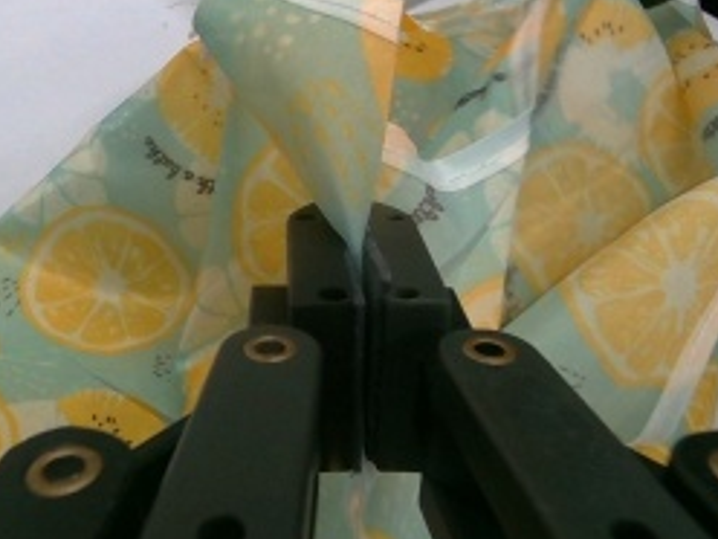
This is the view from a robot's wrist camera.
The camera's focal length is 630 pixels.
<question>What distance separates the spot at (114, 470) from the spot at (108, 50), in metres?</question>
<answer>Approx. 0.279 metres</answer>
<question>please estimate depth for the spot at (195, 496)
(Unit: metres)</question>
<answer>Approx. 0.054 metres</answer>
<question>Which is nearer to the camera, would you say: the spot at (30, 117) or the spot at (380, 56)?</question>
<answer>The spot at (380, 56)</answer>
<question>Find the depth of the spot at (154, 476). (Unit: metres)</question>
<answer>Approx. 0.066 metres</answer>
